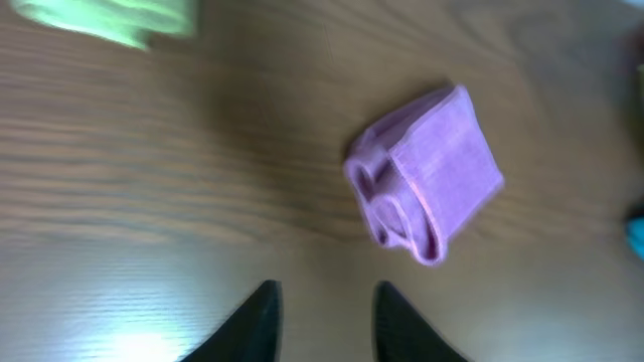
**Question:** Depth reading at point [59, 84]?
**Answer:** 8.7 inches

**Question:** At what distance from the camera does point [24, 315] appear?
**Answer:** 8.3 inches

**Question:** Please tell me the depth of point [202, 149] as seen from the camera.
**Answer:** 10.0 inches

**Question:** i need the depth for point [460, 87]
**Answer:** 12.1 inches

